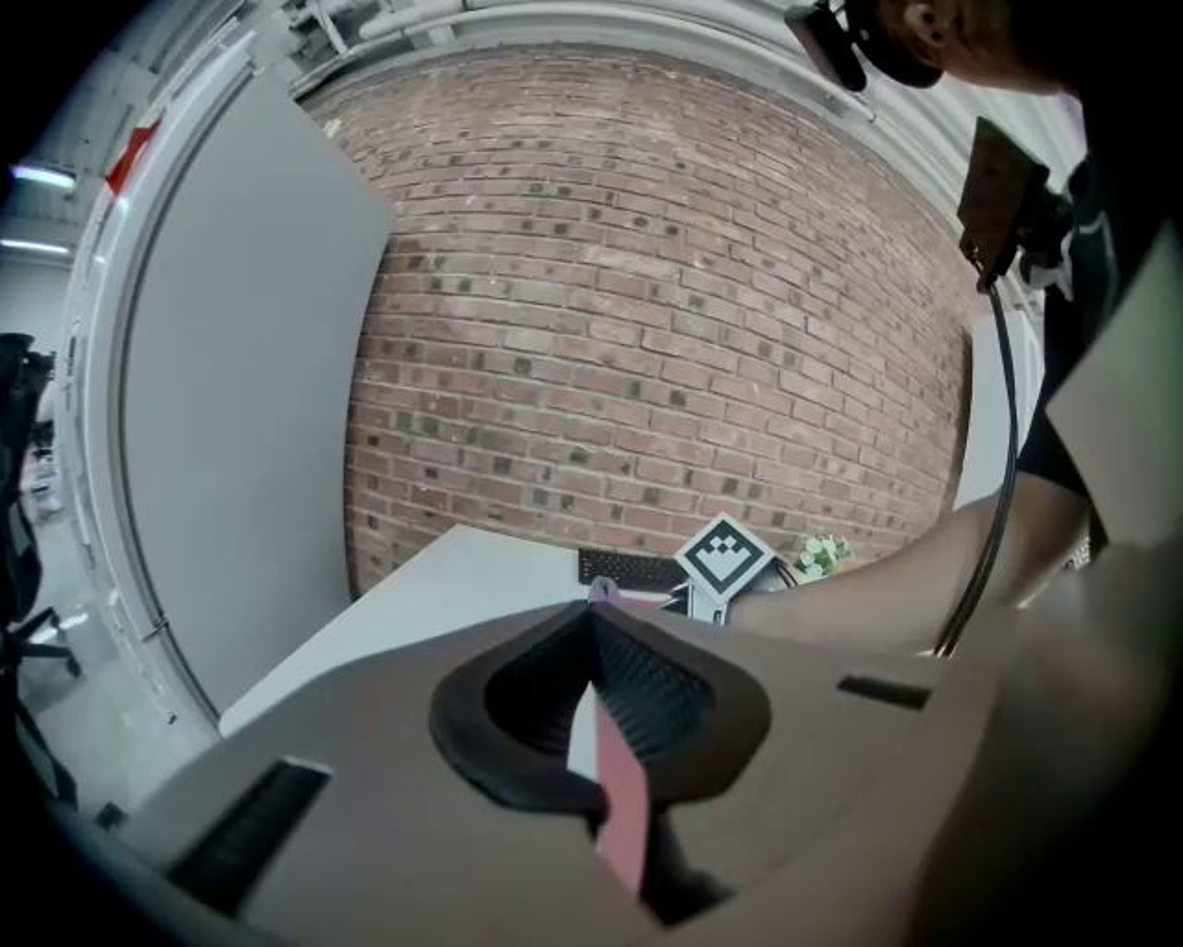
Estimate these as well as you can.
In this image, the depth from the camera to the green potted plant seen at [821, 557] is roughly 51.1 centimetres.
